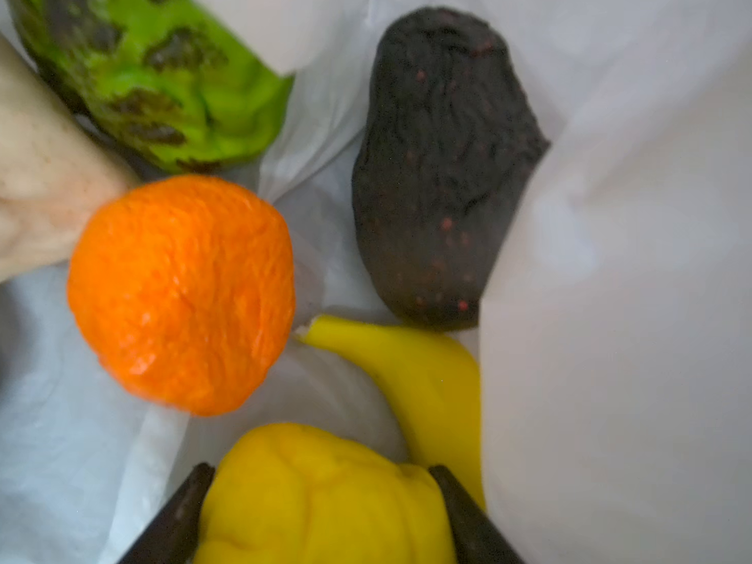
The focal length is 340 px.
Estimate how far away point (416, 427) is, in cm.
10.4
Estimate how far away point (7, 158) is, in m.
0.073
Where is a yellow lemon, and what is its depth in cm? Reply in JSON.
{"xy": [323, 518], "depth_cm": 6.8}
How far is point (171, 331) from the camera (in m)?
0.073
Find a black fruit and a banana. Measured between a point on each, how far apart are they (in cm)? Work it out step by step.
Black fruit: pixel (438, 169), depth ~ 8.1 cm
Banana: pixel (427, 380), depth ~ 10.3 cm
Difference in the image plane ~ 5.2 cm
Depth difference = 10.3 - 8.1 = 2.2 cm
Distance = sqrt(difference in the image plane**2 + depth difference**2) = sqrt(5.2**2 + 2.2**2) = 5.6 cm
